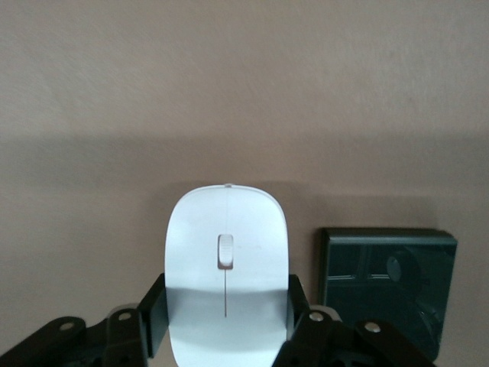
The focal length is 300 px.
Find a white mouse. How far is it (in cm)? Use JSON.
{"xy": [226, 248], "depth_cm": 12.8}
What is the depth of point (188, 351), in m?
0.137
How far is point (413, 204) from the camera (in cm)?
17.2
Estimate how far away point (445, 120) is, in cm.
16.1
